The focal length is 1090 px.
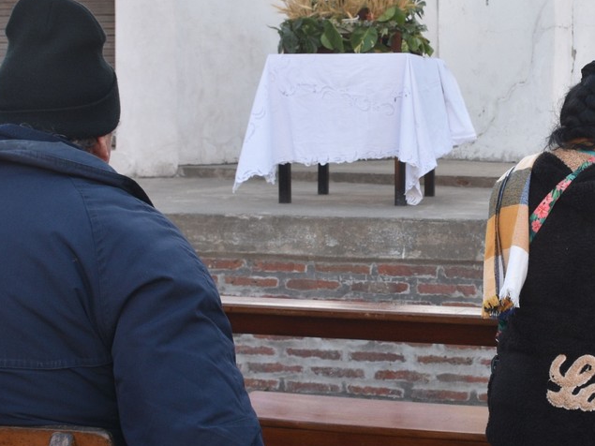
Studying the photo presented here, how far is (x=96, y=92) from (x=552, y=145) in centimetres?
114

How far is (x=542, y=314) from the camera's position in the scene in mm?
2592

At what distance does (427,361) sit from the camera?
5.17 metres

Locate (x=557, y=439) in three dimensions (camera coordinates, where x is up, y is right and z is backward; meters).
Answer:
(-0.52, 0.62, -2.54)

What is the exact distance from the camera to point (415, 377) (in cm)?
520

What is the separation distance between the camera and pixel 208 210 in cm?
587

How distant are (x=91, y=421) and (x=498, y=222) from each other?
3.68ft

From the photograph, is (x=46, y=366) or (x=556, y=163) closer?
(x=46, y=366)

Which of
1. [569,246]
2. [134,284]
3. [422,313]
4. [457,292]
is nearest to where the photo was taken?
[134,284]

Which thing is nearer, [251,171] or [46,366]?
[46,366]

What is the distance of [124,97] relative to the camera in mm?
9222

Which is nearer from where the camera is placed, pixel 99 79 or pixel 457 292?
pixel 99 79

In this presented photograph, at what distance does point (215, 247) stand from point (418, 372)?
1.24 m

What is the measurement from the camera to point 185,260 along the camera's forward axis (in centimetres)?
208

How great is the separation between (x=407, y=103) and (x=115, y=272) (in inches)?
162

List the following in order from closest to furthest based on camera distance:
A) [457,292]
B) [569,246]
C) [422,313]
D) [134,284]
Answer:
[134,284] → [569,246] → [422,313] → [457,292]

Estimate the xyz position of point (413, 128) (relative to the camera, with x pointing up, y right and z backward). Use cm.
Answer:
(52, 64, -596)

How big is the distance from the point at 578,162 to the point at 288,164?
3839 mm

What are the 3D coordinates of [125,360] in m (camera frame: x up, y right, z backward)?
(-0.25, -0.31, -2.01)

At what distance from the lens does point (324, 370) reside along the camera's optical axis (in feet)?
17.6

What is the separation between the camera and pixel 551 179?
8.64 feet

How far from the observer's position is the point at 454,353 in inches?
201

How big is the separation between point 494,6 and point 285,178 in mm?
3739
